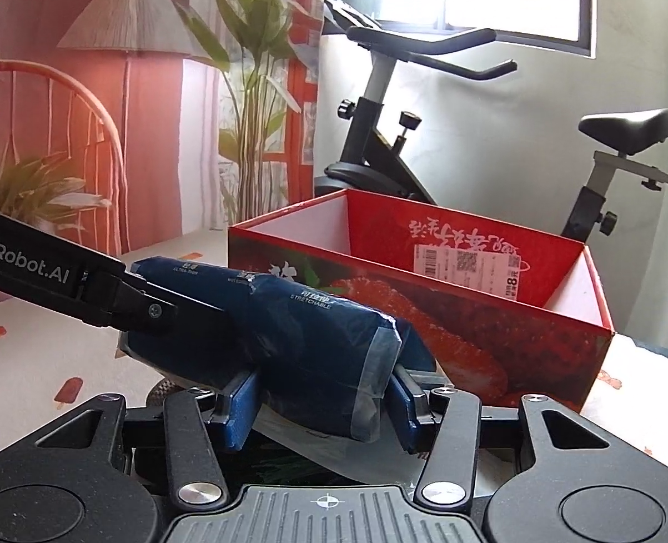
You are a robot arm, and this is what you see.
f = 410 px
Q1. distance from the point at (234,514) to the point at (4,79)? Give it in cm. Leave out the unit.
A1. 55.0

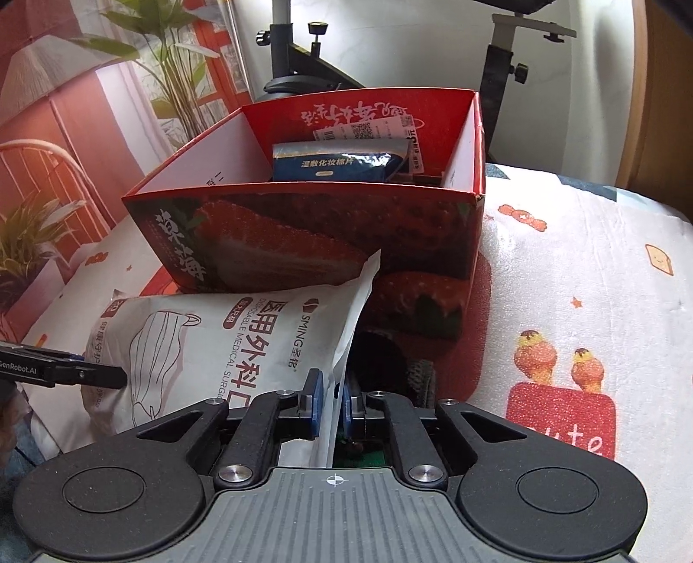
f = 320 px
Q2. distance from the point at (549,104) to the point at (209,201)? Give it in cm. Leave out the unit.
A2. 107.7

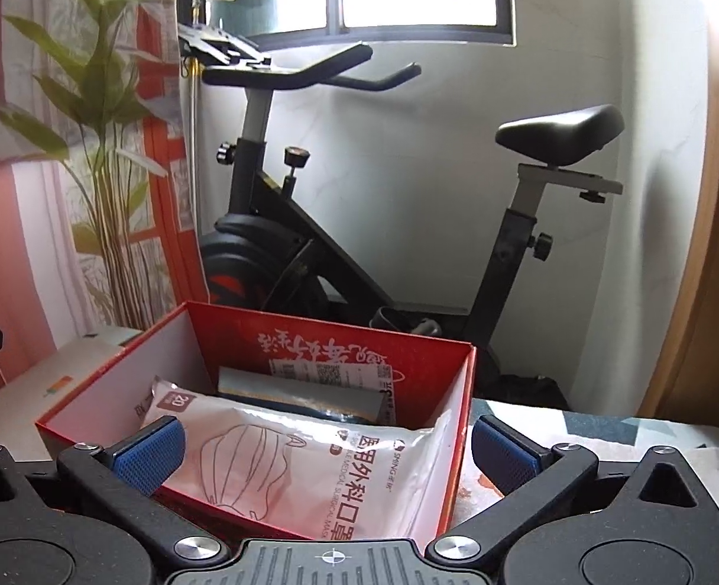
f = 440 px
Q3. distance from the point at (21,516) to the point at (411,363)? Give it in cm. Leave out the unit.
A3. 36.6

